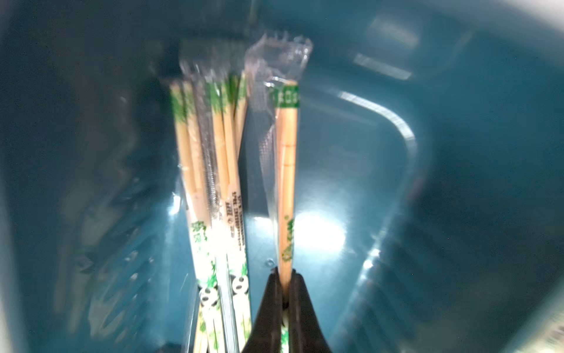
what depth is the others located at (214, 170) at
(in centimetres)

10.1 centimetres.

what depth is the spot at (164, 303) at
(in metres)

0.138 metres.

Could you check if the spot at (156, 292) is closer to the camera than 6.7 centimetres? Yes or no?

No.

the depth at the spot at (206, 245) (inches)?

4.4 inches.

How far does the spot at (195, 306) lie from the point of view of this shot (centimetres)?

14.0 centimetres.

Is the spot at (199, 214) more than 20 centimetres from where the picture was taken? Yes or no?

No.

